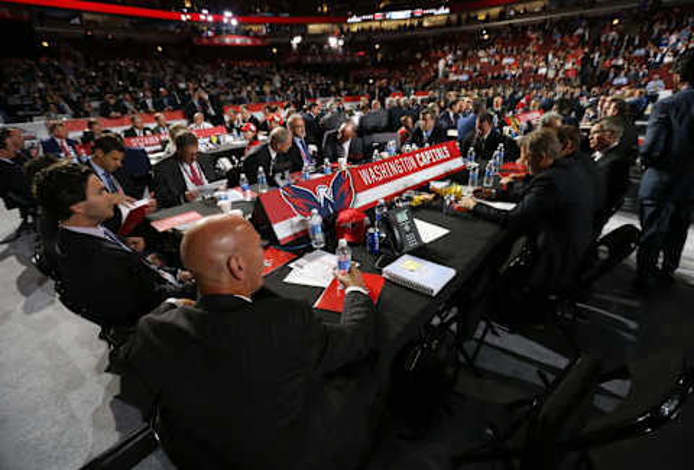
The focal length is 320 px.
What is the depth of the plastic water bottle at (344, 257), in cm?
175.4
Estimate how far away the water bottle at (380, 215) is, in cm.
226.0
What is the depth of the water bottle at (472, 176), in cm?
342.6
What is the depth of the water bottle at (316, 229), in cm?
214.1
